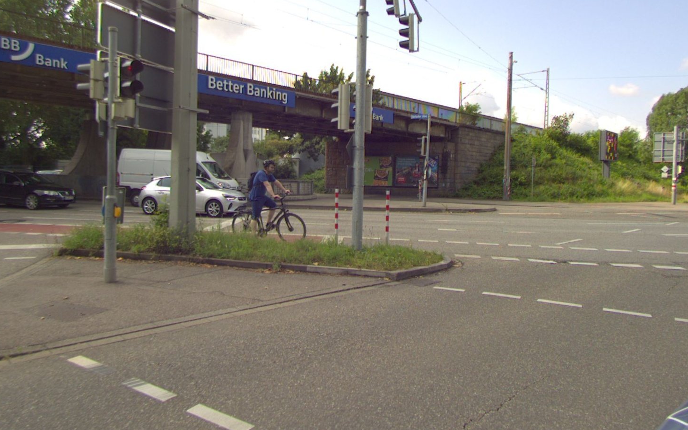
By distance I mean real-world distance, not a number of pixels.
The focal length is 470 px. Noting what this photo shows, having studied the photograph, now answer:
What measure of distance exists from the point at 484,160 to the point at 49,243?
4150 cm

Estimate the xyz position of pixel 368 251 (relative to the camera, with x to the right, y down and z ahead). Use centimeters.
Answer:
(42, 63, 848)

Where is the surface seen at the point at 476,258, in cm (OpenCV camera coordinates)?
(251, 79, 928)

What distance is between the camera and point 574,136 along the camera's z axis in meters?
53.8

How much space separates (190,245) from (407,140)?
36112 mm

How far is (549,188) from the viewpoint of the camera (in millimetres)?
40718

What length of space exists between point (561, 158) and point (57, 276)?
45.2m

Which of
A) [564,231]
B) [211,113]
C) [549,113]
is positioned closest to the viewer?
[564,231]

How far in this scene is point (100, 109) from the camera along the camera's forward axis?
21.0ft

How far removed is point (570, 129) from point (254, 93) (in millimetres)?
42763

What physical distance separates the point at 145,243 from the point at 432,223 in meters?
10.5

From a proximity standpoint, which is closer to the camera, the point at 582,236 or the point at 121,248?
the point at 121,248

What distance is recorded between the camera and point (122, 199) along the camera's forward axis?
64.4ft

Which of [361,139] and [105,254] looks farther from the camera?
[361,139]

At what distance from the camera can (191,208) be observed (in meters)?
16.1

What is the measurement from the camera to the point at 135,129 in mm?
8221

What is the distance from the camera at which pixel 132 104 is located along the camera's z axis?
8.15 meters

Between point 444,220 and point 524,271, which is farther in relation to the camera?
point 444,220

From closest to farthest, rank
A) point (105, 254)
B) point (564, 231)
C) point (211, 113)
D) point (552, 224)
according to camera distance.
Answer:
point (105, 254) < point (564, 231) < point (552, 224) < point (211, 113)

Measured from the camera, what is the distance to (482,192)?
1614 inches

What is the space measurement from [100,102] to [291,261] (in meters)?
3.73

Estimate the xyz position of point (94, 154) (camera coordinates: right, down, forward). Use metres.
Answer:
(-15.09, -3.51, 27.18)

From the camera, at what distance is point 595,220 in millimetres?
18426
